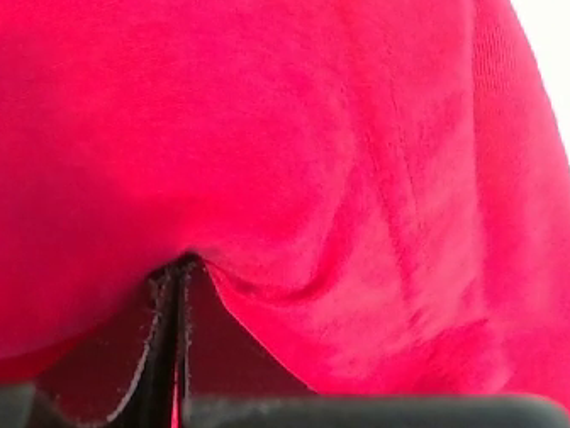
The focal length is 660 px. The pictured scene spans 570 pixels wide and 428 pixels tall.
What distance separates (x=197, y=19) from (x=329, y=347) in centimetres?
9.2

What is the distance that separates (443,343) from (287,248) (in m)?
0.08

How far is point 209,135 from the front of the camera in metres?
0.12

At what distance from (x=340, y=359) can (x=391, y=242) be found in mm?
38

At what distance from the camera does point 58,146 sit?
0.12 metres

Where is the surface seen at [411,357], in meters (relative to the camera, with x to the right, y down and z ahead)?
(0.035, 0.040, 0.191)

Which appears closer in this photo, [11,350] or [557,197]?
[11,350]

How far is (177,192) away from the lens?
0.13 meters

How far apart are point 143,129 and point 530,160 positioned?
99 millimetres

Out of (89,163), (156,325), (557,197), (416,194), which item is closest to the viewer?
(156,325)

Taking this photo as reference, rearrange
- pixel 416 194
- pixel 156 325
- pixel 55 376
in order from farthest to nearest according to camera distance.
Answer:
pixel 416 194
pixel 156 325
pixel 55 376

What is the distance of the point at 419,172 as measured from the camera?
0.15 meters

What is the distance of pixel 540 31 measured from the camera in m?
0.15

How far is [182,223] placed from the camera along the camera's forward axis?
0.13 m

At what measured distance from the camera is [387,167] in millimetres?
146

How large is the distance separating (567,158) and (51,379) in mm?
143

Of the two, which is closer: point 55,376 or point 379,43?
point 55,376

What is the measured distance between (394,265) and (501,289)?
4.6 centimetres

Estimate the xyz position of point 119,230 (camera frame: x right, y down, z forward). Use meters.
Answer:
(-0.033, 0.003, 0.128)

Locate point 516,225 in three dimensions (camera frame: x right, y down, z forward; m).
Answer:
(0.060, 0.003, 0.180)

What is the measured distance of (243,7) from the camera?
120mm

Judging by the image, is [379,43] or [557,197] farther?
[557,197]

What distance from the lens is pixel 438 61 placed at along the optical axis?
0.14 metres
